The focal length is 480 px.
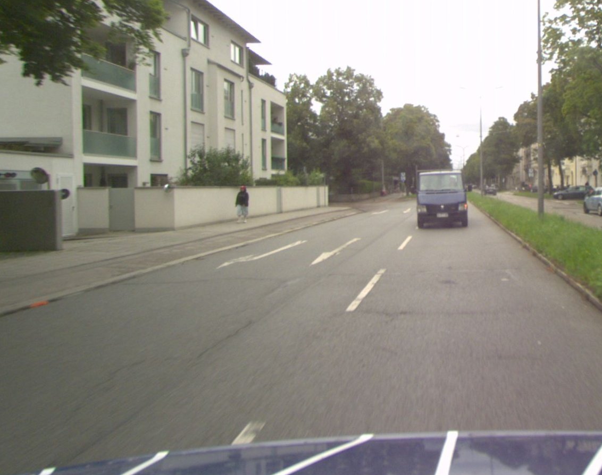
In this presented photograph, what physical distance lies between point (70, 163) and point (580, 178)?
6675cm

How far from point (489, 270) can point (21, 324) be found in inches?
283

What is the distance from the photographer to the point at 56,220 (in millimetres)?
15001

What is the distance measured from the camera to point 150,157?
24873 mm

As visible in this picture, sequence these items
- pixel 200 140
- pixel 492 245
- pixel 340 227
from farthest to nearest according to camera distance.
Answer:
pixel 200 140 > pixel 340 227 > pixel 492 245

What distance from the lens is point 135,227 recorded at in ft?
67.4

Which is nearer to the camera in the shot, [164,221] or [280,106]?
[164,221]

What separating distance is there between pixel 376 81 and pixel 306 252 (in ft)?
137

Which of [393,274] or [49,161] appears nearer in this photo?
[393,274]

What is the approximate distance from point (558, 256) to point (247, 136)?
28.7m

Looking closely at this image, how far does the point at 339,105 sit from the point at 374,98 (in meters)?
3.67

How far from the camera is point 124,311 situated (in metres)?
8.60

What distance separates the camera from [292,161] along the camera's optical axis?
50230mm

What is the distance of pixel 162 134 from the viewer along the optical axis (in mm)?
25730

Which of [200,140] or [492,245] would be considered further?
[200,140]

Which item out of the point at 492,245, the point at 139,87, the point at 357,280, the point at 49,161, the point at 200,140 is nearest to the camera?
the point at 357,280

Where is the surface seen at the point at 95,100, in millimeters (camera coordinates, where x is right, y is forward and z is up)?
(-8164, 23815, 5906)

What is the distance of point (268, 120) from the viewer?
37999 millimetres

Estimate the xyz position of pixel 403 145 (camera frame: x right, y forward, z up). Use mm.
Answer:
(12518, 57865, 11087)

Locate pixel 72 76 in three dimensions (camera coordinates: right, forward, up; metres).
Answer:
(-3.78, 9.96, 2.88)

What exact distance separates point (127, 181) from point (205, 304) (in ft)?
68.2

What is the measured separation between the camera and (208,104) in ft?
97.2

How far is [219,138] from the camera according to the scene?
29879 mm
